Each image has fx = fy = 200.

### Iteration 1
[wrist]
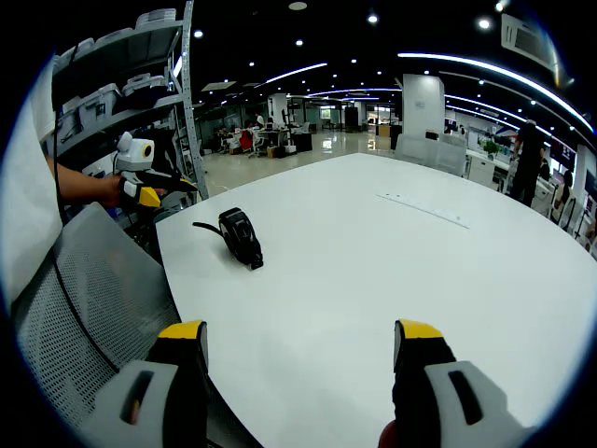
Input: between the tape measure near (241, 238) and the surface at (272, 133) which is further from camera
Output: the surface at (272, 133)
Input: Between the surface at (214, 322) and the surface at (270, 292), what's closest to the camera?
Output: the surface at (214, 322)

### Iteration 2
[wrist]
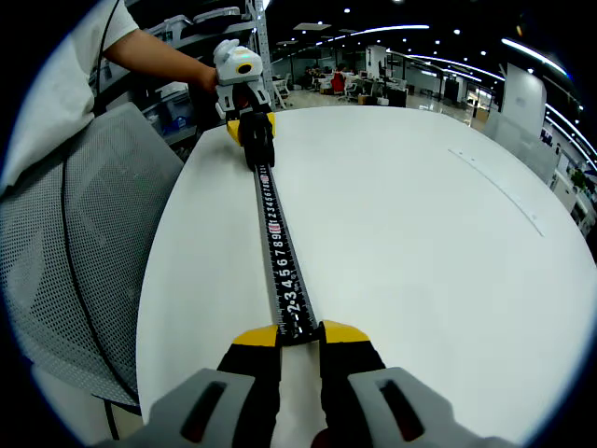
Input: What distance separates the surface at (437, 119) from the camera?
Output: 0.59 m
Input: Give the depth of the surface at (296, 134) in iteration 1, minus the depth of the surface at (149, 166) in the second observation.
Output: 4.39 m
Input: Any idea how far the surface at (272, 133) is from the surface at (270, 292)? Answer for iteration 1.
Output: 5.13 m
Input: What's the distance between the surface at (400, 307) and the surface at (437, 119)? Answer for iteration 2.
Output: 0.87 m
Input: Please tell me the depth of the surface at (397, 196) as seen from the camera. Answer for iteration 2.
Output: 0.22 m
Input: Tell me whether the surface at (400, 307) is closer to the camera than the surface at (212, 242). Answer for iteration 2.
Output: yep
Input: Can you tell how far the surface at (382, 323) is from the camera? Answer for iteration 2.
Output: 0.12 m
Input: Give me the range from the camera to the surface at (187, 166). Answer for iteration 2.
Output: 0.34 m
